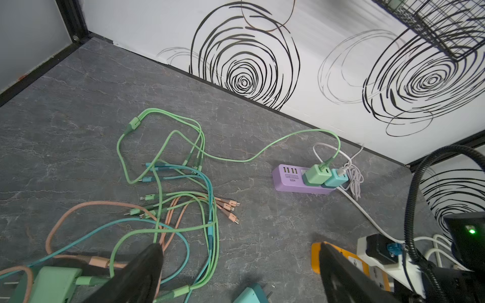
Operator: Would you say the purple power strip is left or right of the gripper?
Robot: right
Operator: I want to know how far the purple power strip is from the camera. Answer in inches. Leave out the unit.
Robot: 15.0
